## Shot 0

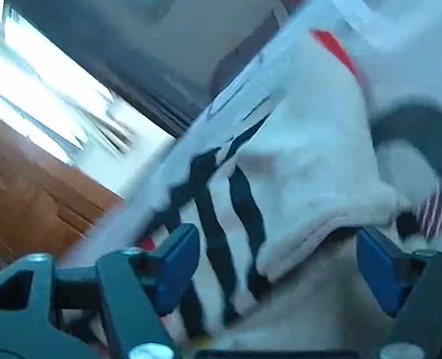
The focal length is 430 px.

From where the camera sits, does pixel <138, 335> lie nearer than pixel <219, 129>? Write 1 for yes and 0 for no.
1
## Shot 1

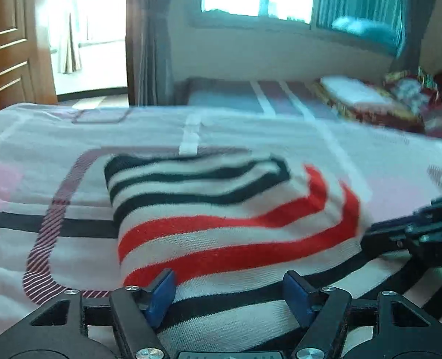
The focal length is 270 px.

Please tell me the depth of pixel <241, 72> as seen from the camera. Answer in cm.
175.2
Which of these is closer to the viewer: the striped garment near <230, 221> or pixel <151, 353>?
pixel <151, 353>
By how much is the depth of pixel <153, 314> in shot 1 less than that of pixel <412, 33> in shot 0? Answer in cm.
14.7
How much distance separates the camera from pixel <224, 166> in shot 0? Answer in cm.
37.0
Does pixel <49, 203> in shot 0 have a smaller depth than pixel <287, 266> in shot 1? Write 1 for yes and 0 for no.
0
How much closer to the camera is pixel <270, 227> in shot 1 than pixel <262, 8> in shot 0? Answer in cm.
159.7
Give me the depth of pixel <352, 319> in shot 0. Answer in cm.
14.3
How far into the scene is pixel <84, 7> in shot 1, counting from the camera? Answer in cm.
249.7
